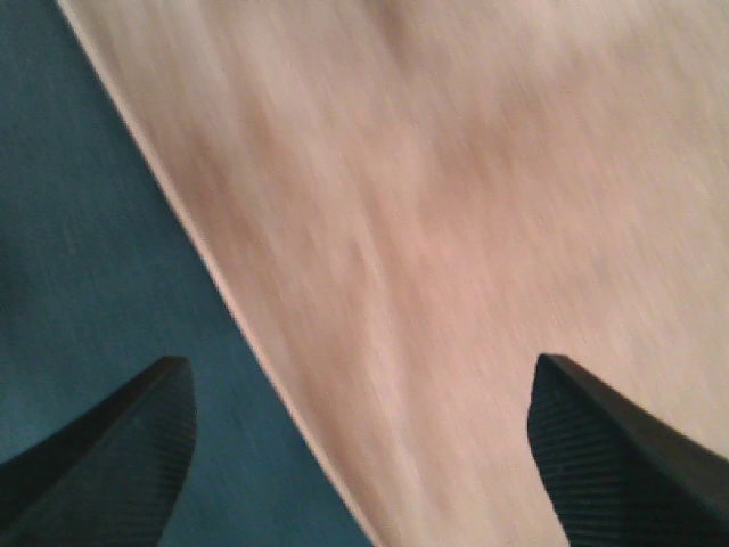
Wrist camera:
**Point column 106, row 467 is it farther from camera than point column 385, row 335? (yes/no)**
no

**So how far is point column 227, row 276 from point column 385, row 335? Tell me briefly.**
Looks like 7.1 cm.

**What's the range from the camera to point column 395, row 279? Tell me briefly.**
Roughly 23.8 cm from the viewpoint.

